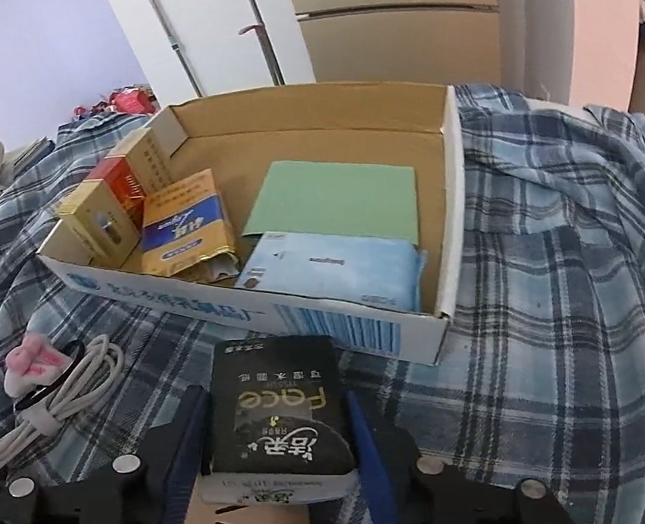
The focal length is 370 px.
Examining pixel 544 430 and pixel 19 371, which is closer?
pixel 544 430

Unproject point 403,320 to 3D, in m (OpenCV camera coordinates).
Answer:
(0.028, 0.019, 0.122)

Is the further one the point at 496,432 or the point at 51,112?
the point at 51,112

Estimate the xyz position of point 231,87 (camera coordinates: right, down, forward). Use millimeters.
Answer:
(-394, -823, 1522)

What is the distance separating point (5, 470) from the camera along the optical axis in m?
0.114

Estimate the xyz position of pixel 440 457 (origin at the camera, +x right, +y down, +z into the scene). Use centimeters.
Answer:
(4.7, 7.1, 11.8)

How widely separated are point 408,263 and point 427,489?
0.098 metres

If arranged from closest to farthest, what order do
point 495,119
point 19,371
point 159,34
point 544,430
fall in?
1. point 544,430
2. point 19,371
3. point 495,119
4. point 159,34

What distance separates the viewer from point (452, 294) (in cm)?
12.0

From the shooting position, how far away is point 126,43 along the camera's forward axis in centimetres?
260.0

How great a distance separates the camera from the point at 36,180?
1.003ft

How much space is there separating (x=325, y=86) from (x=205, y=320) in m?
0.187

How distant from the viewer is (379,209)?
8.02 inches

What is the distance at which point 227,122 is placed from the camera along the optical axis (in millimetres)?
293

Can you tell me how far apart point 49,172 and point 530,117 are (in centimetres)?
46.3

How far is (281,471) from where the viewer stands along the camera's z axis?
85 millimetres

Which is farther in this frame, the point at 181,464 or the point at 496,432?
the point at 496,432

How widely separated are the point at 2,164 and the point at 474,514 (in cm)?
61.0

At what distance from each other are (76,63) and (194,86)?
177.4 cm

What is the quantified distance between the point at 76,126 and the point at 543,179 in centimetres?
50.1

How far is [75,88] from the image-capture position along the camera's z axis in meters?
2.276

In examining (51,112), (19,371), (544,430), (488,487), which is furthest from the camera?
(51,112)

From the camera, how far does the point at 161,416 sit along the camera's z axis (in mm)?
147
